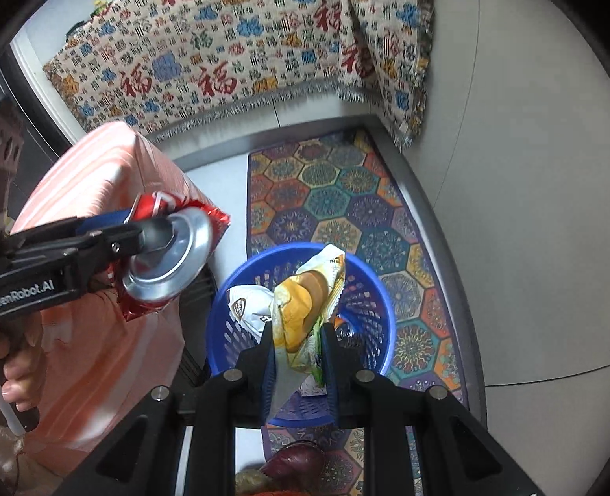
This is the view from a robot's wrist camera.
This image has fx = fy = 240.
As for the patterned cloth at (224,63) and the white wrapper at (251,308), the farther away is the patterned cloth.
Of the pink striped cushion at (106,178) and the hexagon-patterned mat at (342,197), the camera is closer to the pink striped cushion.
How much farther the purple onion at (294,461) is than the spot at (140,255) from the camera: 24.3 cm.
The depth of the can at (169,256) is 11.7 cm.
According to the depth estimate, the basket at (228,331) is 34.8 cm from the camera.
